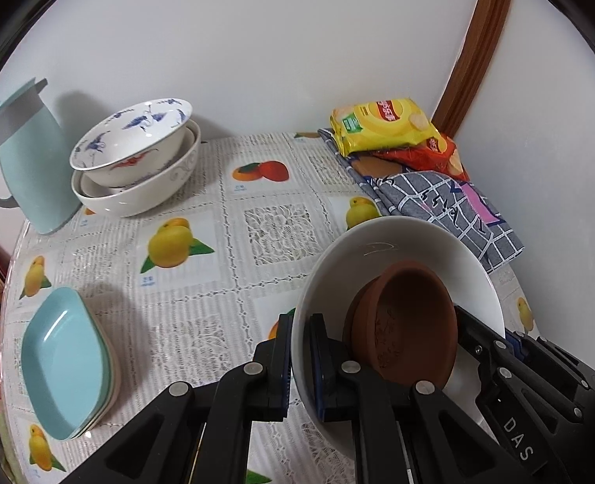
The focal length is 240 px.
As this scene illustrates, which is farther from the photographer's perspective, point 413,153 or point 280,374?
point 413,153

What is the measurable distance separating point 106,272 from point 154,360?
12.5cm

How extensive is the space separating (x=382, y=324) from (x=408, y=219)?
0.188 feet

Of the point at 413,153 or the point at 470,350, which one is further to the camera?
the point at 413,153

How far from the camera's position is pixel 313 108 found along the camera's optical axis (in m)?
0.423

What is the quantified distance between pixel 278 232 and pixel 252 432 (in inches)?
8.46

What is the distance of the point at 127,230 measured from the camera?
254 mm

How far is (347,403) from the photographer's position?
2.48 inches

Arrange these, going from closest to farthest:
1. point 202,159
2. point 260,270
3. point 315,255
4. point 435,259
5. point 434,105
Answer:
point 435,259
point 260,270
point 315,255
point 202,159
point 434,105

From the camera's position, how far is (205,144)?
0.381 metres

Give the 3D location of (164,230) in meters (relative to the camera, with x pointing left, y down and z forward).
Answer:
(0.157, -0.016, 0.254)

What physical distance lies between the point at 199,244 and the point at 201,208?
0.175ft

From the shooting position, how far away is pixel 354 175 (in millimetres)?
371

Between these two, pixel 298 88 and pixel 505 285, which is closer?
pixel 505 285

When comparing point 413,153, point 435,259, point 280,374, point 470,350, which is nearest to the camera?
point 280,374

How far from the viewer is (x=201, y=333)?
0.202 metres

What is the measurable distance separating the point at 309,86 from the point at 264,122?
0.358 feet

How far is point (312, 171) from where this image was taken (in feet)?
1.208

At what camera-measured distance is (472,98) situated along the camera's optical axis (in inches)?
16.04

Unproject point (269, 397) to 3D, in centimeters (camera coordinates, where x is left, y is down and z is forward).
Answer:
(0.9, 4.9, 6.4)

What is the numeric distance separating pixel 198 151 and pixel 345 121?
238mm

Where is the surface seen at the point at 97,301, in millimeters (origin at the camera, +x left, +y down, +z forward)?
(224, 61, 195)

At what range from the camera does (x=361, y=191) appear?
351 millimetres
